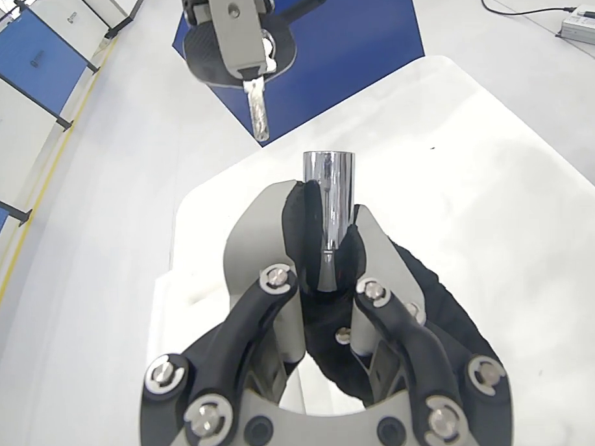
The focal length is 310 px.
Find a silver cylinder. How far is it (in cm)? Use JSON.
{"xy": [329, 168], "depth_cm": 11.1}
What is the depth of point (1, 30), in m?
3.157
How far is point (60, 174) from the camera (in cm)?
290.2
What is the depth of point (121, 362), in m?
1.335
